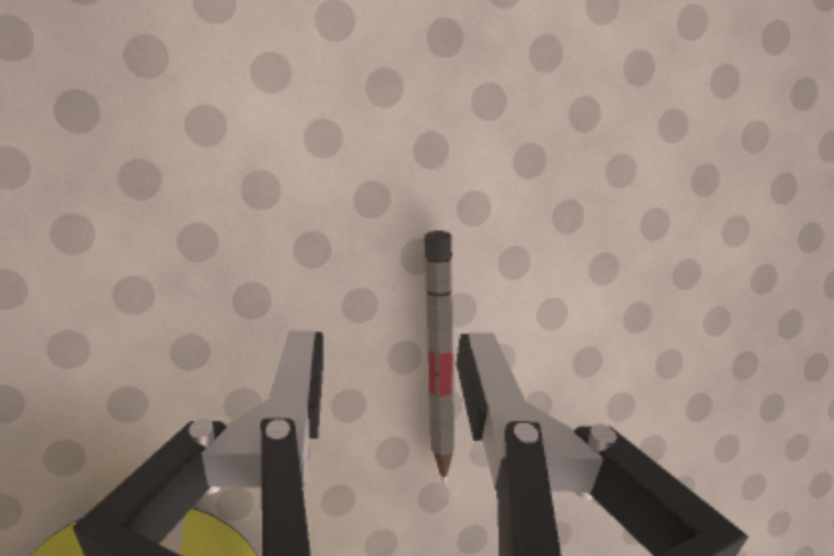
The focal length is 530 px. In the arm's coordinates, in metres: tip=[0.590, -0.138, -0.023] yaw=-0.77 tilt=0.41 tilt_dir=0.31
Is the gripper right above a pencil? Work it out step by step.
Pencil: at (439, 346)
Spot straight below the gripper: (355, 296)
Gap right in the image: about 0.027 m
Gap up in the image: about -0.015 m
Image right, in the arm's axes = (cos(yaw), sin(yaw)) = (cos(-0.77), sin(-0.77)) = (0.718, -0.696)
Image up, in the arm's axes = (-sin(yaw), cos(yaw)) = (0.696, 0.718)
Move = gap right * image right + gap up * image up = 0.027 * (0.718, -0.696) + (-0.015) * (0.696, 0.718) = (0.009, -0.030) m
Goal = tip + move = (0.590, -0.138) + (0.009, -0.030) = (0.599, -0.168) m
Distance to move = sqrt(0.009^2 + (-0.030)^2) = 0.031 m
Lined up (within 0.02 m)? 0.031 >= 0.02, so no
